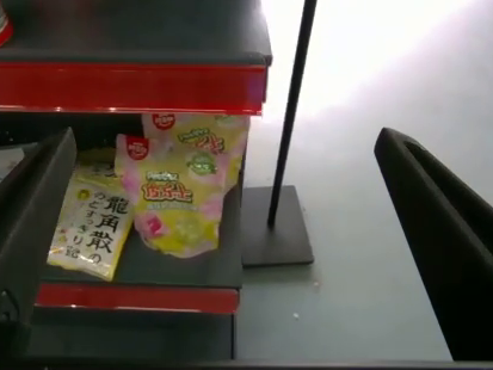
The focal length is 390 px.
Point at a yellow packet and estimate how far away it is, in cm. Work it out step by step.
Pixel: (174, 179)
Edges: (126, 192), (222, 206)
Size in pixels = sqrt((222 - 126)**2 + (206 - 192)**2) = 97 px
True size ~ 14.5 cm
Distance from the camera = focal length * true size / size in pixels = 390 * 14.5 / 97 = 58.3 cm
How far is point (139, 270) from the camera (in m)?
0.627
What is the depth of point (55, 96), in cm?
32.1
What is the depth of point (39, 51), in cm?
31.7
